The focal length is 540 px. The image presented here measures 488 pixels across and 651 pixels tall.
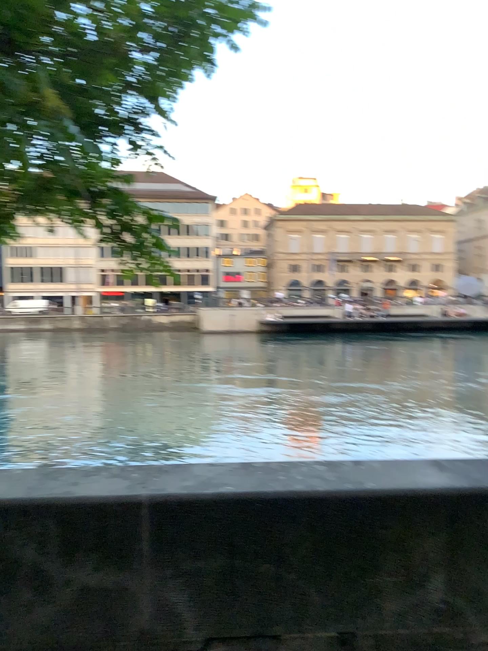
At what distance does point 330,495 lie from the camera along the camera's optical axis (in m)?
2.24

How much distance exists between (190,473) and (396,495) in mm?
880

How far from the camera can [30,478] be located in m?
2.29

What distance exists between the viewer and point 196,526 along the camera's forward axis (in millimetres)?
2211

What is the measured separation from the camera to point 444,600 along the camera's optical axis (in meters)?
2.28

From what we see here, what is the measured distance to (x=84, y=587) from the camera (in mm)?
2191

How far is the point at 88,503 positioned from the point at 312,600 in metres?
1.01

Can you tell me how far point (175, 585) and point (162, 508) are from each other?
12.7 inches

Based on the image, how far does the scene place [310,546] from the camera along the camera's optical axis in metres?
2.23

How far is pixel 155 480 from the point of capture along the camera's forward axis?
91.0 inches

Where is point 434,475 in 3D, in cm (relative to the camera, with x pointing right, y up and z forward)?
(81, -67, 228)

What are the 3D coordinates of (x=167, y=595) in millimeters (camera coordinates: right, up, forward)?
(-309, -1137, 2209)

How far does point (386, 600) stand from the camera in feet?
7.41

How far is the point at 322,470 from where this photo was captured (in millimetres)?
2334

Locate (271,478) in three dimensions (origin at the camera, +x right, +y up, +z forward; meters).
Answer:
(0.13, -0.69, 2.32)
